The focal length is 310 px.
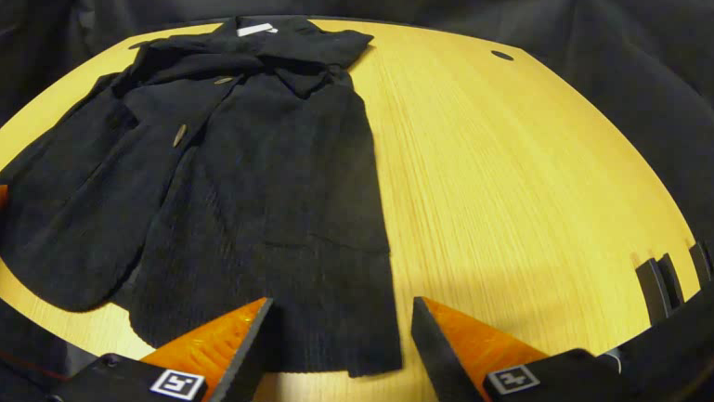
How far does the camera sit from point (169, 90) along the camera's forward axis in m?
0.280

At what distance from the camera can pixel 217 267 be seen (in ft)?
0.533

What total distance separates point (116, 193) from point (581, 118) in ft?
2.046

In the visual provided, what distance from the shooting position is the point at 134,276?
0.484ft

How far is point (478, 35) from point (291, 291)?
1065 mm

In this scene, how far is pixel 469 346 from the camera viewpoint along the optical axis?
97 mm

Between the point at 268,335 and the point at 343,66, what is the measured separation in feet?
1.202

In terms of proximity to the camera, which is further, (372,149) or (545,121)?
(545,121)

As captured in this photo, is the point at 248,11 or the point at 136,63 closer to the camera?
the point at 136,63

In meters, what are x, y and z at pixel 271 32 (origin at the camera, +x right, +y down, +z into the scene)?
(-0.153, -0.363, 0.478)

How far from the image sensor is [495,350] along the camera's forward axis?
9.2cm

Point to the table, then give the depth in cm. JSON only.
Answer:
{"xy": [535, 196], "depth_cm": 23.9}

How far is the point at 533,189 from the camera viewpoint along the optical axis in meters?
0.245

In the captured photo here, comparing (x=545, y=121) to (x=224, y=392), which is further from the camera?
(x=545, y=121)

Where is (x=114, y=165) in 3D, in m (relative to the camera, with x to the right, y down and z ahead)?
(-0.200, -0.035, 0.193)

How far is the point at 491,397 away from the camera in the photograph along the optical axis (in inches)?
2.51

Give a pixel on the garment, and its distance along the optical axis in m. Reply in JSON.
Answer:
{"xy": [266, 187], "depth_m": 0.206}

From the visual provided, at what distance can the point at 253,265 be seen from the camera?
16.5cm

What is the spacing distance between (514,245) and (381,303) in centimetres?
11.2
